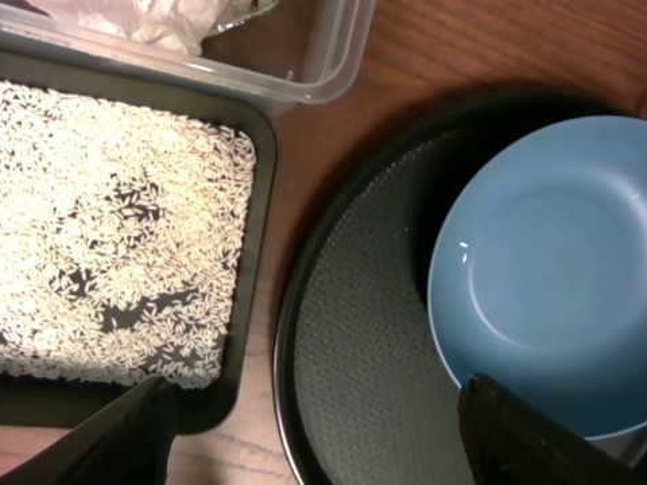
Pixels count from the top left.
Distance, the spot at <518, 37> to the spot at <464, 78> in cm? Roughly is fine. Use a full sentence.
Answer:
The actual distance between the spot at <518, 37> and the spot at <464, 78> is close to 5 cm.
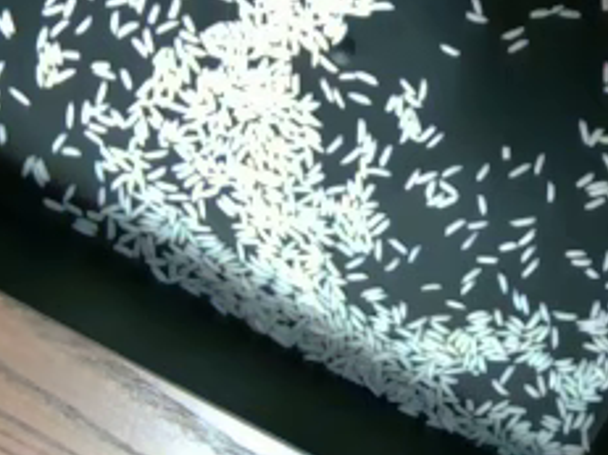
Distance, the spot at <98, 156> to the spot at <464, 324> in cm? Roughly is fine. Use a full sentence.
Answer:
The actual distance between the spot at <98, 156> and the spot at <464, 324> is close to 12 cm.
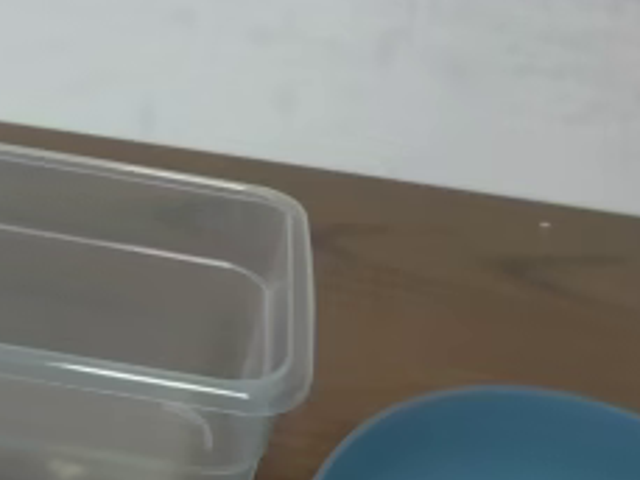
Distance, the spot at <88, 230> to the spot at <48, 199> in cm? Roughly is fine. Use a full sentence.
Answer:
The actual distance between the spot at <88, 230> and the spot at <48, 199> is close to 2 cm.
